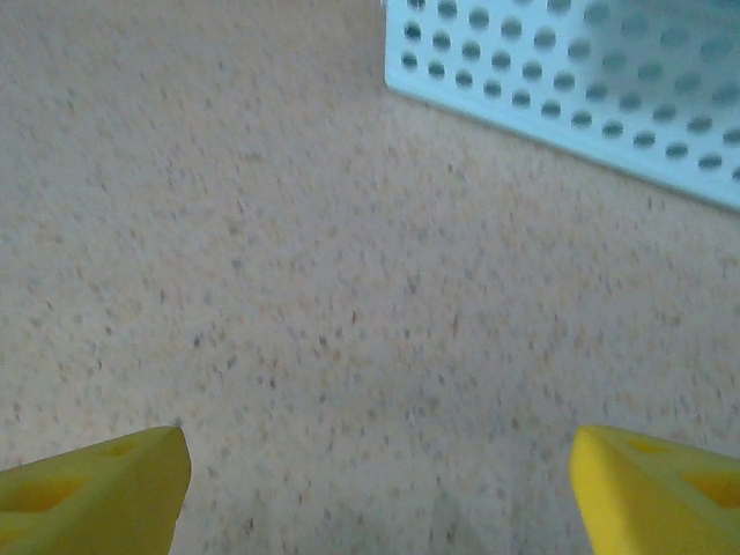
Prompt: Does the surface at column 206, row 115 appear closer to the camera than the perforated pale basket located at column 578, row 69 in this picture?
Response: no

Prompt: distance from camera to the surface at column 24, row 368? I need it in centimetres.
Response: 16.3 cm

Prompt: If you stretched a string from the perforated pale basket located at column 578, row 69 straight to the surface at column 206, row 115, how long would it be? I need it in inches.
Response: 7.1 in

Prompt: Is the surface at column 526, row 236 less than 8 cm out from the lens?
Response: no

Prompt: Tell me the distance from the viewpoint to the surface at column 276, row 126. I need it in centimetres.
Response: 23.2 cm

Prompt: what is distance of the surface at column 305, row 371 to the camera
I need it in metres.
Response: 0.169 m

